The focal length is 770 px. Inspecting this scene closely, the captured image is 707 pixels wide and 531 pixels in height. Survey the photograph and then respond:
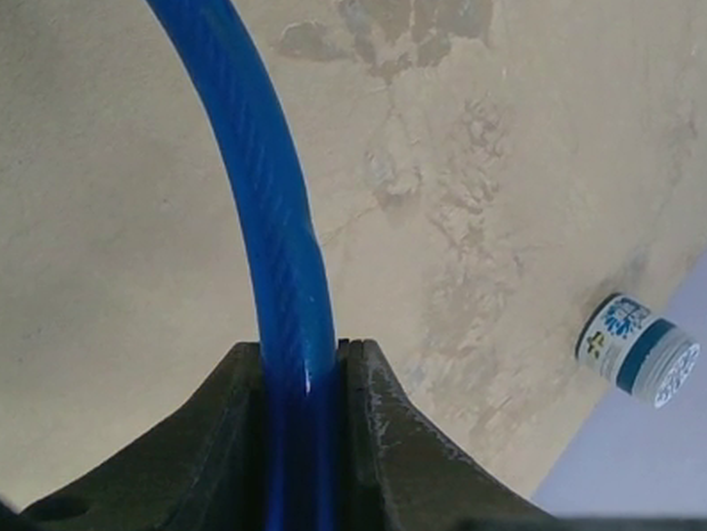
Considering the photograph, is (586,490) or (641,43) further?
(586,490)

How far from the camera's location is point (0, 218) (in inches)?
8.68

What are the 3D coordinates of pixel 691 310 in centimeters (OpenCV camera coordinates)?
(33.0, 4.4, 74.9)

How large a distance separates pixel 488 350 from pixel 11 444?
31.1 centimetres

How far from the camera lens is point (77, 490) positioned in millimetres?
78

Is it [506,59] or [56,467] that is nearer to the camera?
[56,467]

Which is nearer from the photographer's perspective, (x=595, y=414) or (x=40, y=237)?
(x=40, y=237)

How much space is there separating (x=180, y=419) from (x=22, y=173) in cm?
14.5

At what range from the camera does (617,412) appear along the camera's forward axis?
0.748 metres

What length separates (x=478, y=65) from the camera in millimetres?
340

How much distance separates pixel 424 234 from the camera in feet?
1.244

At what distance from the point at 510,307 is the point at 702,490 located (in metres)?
0.344

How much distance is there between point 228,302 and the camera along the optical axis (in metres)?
0.306

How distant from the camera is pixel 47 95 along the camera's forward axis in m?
0.211

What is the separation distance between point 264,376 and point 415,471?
1.58 inches

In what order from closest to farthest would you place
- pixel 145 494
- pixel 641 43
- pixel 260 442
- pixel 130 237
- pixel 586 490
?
pixel 145 494
pixel 260 442
pixel 130 237
pixel 641 43
pixel 586 490

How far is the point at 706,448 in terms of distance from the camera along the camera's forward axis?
27.76 inches

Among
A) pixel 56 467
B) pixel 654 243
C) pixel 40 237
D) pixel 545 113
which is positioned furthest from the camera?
pixel 654 243

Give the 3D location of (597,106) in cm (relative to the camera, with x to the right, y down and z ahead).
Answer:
(14.1, -9.2, 43.9)

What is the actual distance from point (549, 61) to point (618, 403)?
1.532 ft

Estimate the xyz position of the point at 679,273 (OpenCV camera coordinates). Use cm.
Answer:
(30.6, 0.7, 71.9)

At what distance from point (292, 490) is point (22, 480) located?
200 millimetres

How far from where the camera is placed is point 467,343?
1.553 feet
